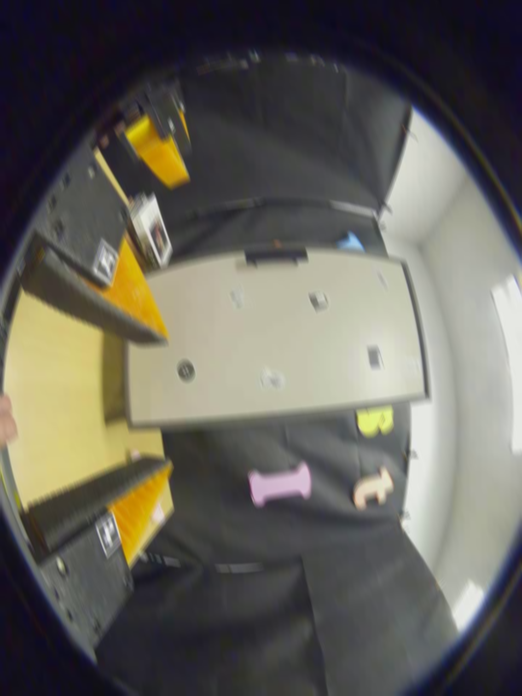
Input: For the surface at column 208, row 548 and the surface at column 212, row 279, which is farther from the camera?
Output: The surface at column 208, row 548
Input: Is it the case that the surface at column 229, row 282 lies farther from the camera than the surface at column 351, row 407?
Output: Yes
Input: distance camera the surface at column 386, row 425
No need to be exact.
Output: Roughly 962 millimeters
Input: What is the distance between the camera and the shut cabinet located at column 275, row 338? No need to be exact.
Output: Roughly 469 millimeters
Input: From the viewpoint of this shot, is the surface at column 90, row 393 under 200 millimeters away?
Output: No
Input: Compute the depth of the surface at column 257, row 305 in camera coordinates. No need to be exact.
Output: Roughly 485 millimeters
